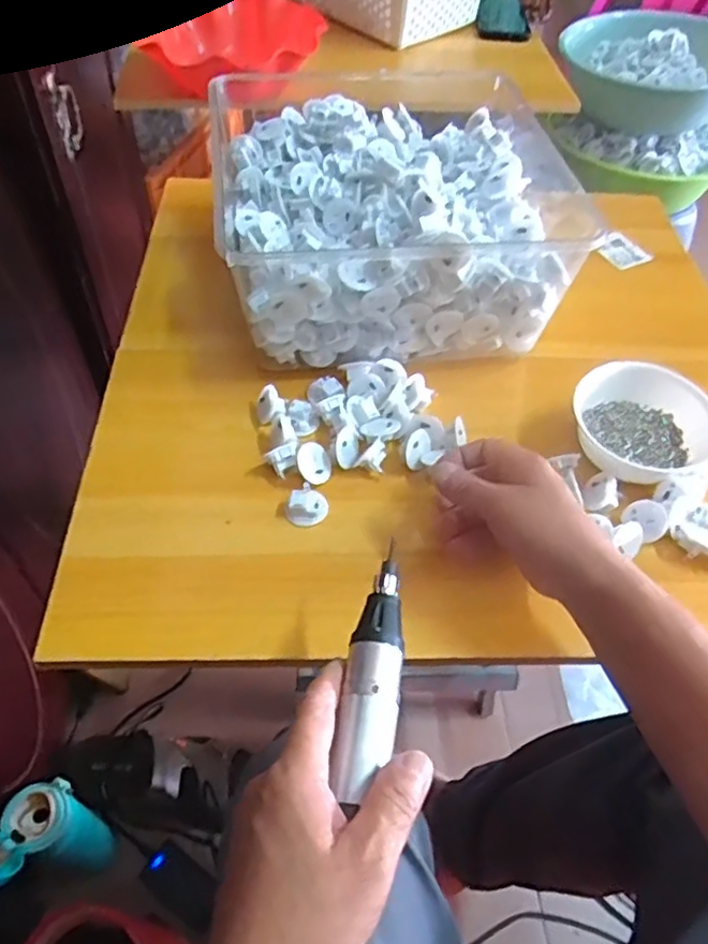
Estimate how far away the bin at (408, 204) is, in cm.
62.1
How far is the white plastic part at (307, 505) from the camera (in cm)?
52.0
